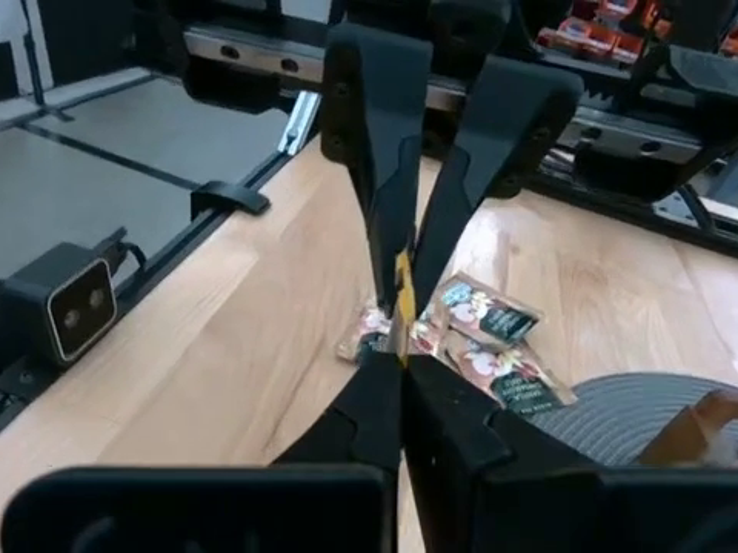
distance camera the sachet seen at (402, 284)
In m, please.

Looking through the camera, the sachet seen at (402, 284) is about 0.133 meters away.

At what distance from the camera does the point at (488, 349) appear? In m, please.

The point at (488, 349) sits 0.338 meters from the camera.

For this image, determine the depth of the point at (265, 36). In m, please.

Along the camera's viewing axis, the point at (265, 36) is 0.163 meters out.

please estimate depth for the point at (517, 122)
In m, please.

Measured from the camera, the point at (517, 122) is 0.144 meters away.

